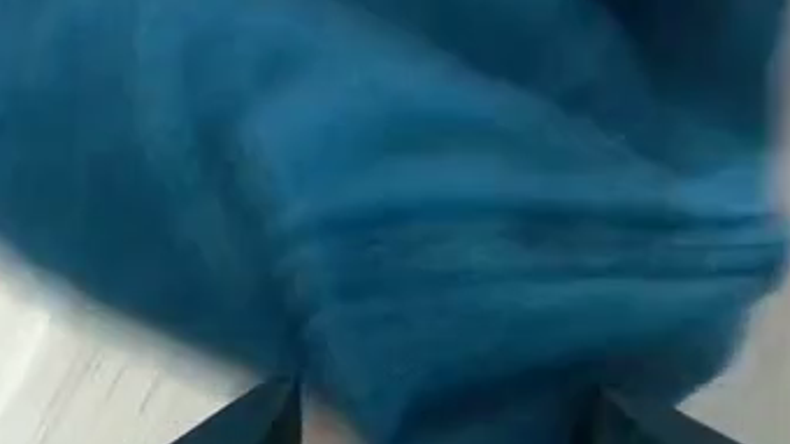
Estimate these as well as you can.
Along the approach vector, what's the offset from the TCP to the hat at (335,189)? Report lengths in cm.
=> 2.1 cm
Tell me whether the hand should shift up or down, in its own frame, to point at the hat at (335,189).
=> Up
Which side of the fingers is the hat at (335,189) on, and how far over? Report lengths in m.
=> Left by 0.019 m
